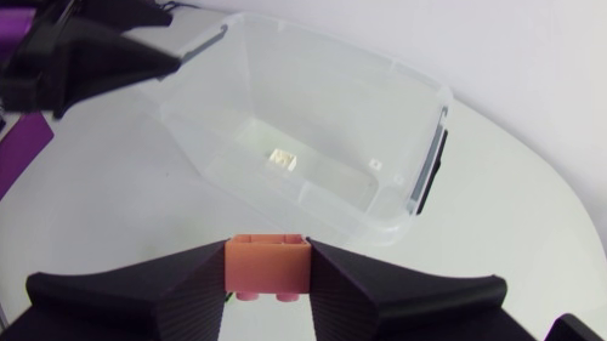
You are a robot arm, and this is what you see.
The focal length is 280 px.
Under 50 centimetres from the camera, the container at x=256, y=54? Yep
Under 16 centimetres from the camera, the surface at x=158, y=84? Nope
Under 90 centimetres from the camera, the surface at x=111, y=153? Yep
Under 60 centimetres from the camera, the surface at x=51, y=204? Yep
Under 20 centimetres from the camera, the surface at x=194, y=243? Nope
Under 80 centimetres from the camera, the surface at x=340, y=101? Yep
